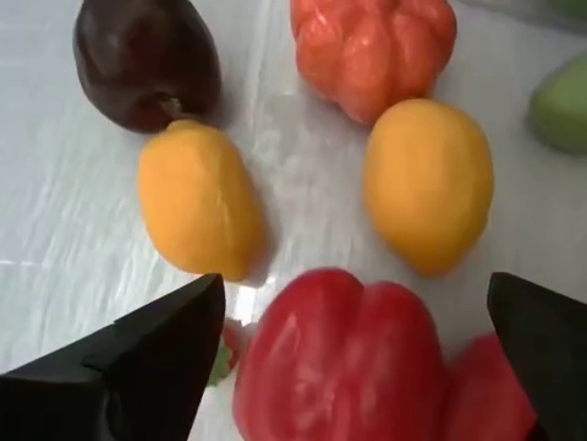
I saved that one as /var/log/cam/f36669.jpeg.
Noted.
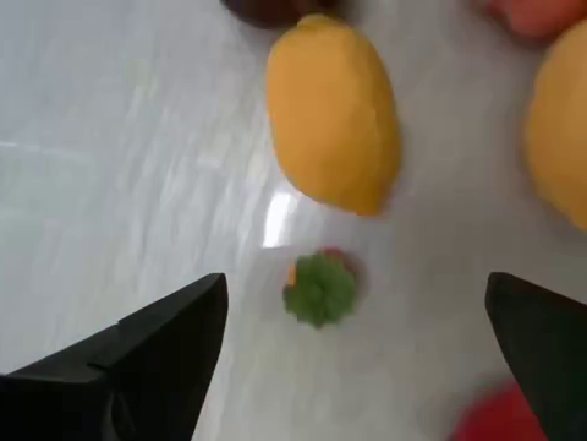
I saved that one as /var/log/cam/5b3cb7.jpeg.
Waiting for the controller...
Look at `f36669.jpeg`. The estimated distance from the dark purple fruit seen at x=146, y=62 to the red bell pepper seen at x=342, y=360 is 148 mm.
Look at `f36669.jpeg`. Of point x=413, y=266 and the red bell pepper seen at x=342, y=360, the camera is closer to the red bell pepper seen at x=342, y=360.
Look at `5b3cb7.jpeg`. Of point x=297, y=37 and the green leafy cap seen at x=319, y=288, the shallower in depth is point x=297, y=37.
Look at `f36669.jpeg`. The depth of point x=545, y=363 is 79 mm.
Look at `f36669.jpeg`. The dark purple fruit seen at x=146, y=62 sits 177 mm from the camera.
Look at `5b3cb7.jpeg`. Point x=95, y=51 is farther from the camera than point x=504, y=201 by 31 mm.
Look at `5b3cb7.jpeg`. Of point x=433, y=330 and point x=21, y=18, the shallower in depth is point x=433, y=330.
